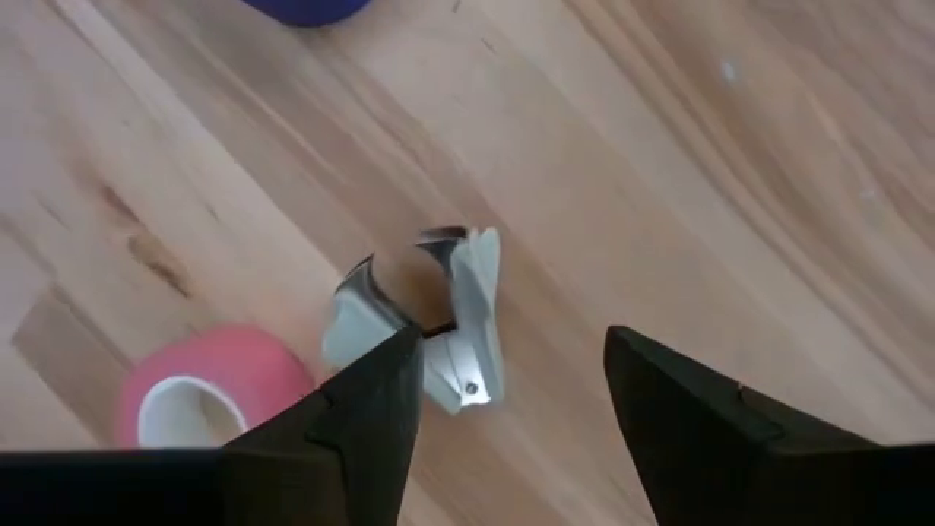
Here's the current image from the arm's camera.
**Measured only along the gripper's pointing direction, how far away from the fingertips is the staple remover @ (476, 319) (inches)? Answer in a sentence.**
In the gripper's forward direction, the gap from the tips to the staple remover @ (476, 319) measures 0.8 inches.

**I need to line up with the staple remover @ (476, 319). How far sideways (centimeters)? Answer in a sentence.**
The arm's lateral step to align the jaws with the staple remover @ (476, 319) is 1.1 centimeters left.

